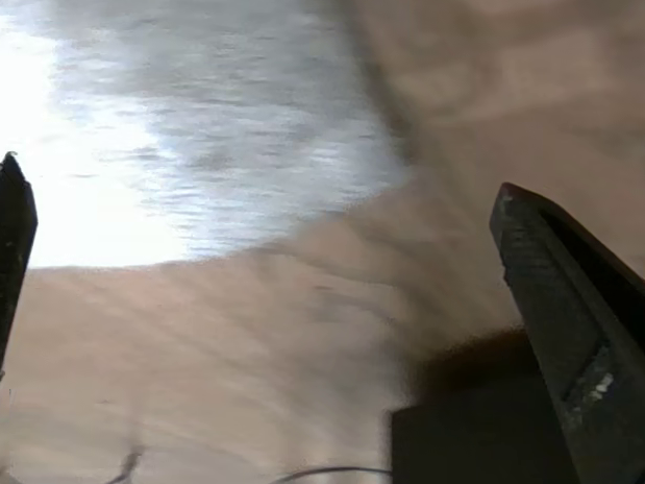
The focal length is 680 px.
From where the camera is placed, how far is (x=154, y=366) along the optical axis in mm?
495

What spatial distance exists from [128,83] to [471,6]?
118 mm

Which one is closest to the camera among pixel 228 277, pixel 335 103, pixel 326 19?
pixel 326 19

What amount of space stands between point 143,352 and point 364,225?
0.740 feet

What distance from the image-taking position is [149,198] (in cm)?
29.5

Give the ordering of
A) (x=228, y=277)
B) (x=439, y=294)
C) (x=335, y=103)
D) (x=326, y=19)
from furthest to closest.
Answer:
1. (x=439, y=294)
2. (x=228, y=277)
3. (x=335, y=103)
4. (x=326, y=19)

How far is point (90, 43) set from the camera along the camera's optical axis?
0.21 m

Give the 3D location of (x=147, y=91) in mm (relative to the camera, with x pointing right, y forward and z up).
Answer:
(-63, 232, 53)

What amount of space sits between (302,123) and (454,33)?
2.42 inches

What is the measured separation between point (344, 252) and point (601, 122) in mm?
122

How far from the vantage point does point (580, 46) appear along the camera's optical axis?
0.25 meters

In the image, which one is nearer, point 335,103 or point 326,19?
point 326,19

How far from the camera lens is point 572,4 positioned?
0.762 ft

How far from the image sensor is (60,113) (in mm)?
239

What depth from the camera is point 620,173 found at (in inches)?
11.86

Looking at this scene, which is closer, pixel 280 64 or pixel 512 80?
pixel 280 64

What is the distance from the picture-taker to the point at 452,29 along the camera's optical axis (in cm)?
23.9

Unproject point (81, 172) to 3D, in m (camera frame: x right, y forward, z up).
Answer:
(-0.103, 0.273, 0.029)

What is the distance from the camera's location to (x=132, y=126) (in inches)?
9.79

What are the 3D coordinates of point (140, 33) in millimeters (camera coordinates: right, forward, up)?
(-59, 209, 67)

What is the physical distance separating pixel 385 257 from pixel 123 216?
13.2 cm

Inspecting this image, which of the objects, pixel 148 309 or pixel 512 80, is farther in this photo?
pixel 148 309

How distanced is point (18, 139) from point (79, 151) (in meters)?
0.03
